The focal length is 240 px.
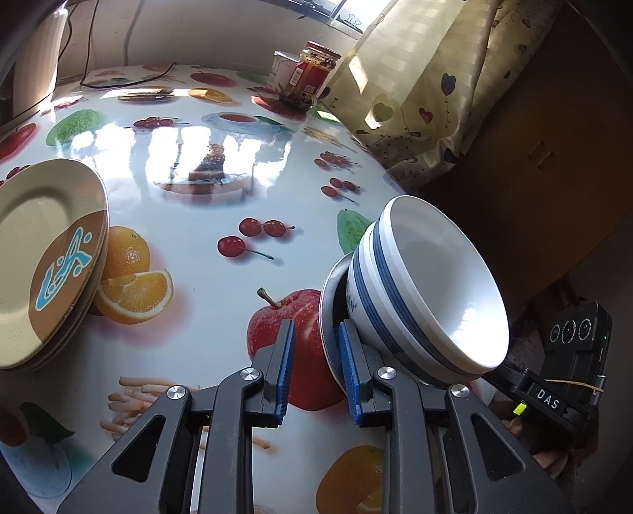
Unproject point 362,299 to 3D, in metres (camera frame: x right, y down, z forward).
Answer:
(0.020, 0.014, 0.101)

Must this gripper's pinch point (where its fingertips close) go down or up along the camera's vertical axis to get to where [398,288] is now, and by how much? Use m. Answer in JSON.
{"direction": "up", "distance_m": 0.026}

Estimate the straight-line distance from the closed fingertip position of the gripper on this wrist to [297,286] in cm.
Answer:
5.0

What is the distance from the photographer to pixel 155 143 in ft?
0.601

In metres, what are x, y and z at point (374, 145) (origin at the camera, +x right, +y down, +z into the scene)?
(0.150, -0.300, 0.542)

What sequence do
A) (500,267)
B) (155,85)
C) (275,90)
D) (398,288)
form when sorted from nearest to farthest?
(398,288) → (155,85) → (275,90) → (500,267)

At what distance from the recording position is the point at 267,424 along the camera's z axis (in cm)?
6.6

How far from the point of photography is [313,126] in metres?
0.364

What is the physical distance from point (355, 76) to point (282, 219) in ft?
1.678

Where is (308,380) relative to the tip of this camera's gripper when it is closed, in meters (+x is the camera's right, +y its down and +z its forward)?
(-0.003, 0.037, 0.009)

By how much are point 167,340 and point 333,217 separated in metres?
0.185

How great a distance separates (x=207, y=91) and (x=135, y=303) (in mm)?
361

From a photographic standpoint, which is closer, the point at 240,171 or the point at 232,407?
the point at 232,407

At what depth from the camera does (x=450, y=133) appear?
50.7cm

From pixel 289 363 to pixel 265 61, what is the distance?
0.648 metres

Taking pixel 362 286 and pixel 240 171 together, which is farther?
pixel 240 171

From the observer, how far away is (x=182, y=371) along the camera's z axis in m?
0.108

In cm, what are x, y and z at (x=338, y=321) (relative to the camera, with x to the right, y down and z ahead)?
(1.2, 2.7, 11.7)

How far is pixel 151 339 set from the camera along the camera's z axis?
10.8 cm

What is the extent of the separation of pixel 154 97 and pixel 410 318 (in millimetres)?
393

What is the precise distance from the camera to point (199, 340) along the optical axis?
0.122 meters

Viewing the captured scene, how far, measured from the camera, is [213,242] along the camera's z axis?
16.0 cm

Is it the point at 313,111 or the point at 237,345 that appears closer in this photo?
the point at 237,345

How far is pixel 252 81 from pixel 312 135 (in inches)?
9.56

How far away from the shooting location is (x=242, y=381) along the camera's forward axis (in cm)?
7.3

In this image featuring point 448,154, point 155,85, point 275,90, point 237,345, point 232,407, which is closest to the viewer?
point 232,407

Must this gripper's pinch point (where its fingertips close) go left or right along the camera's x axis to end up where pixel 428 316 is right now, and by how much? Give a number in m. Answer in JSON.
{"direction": "right", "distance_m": 0.043}
